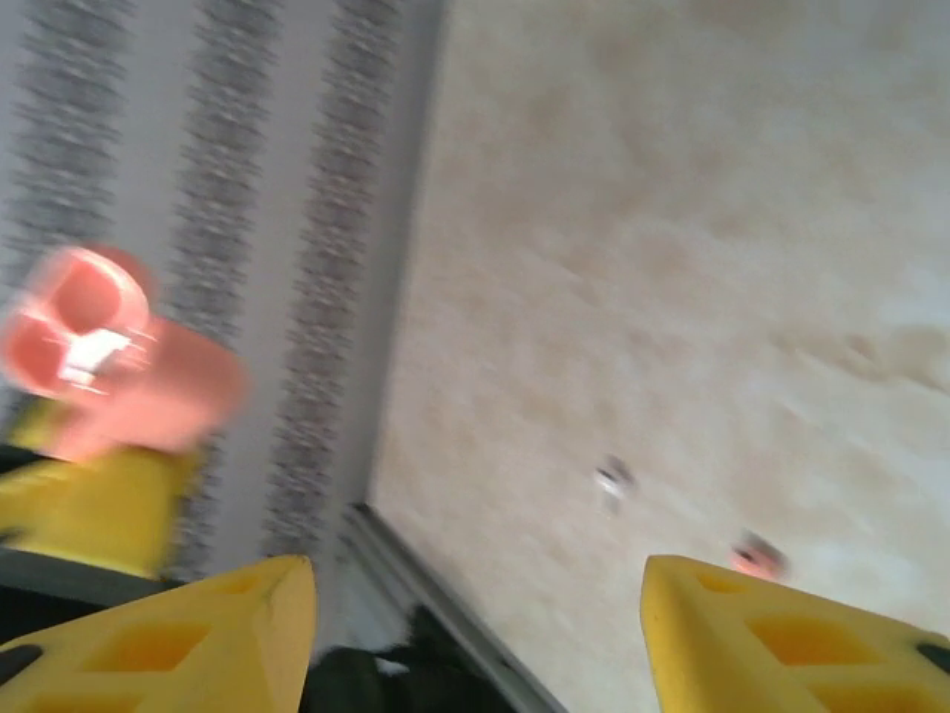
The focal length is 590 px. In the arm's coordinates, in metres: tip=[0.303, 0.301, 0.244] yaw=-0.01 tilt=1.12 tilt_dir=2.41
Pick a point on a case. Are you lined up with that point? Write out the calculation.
Case: pixel (104, 349)
Going straight down, the gripper lands: right of the picture
Error right in the picture ≈ -0.094 m
Error up in the picture ≈ 0.049 m
Picture right, in the arm's axes = (cos(yaw), sin(yaw)) = (cos(-0.01), sin(-0.01)) = (1.000, -0.010)
Picture up, in the arm's axes = (-sin(yaw), cos(yaw)) = (0.010, 1.000)
Move = error right * picture right + error up * picture up = -0.094 * (1.000, -0.010) + 0.049 * (0.010, 1.000) = (-0.094, 0.050) m
Goal = tip + move = (0.303, 0.301) + (-0.094, 0.050) = (0.209, 0.351) m
Distance to move = sqrt((-0.094)^2 + 0.050^2) = 0.106 m
Lined up (within 0.02 m)? 0.106 >= 0.02, so no
